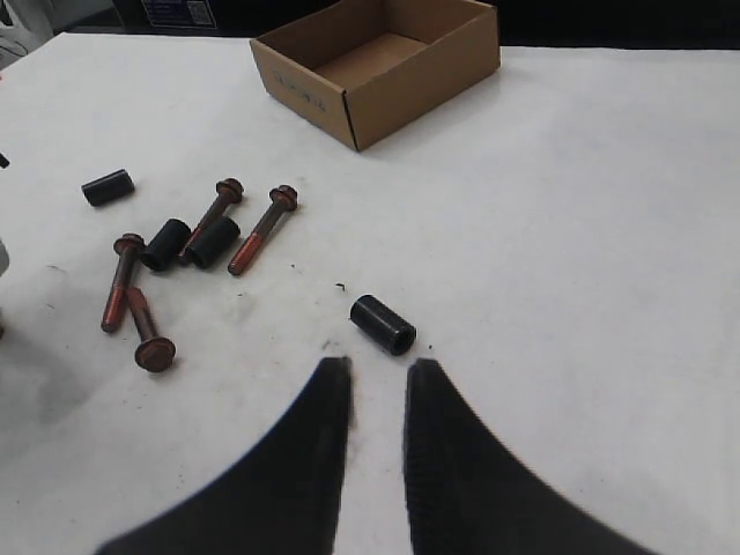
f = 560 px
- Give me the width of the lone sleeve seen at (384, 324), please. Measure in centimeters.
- Probably around 1.8 cm.
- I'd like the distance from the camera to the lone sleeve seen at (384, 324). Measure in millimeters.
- It's 283 mm away.
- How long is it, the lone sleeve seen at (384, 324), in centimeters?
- It's 3.8 cm long.
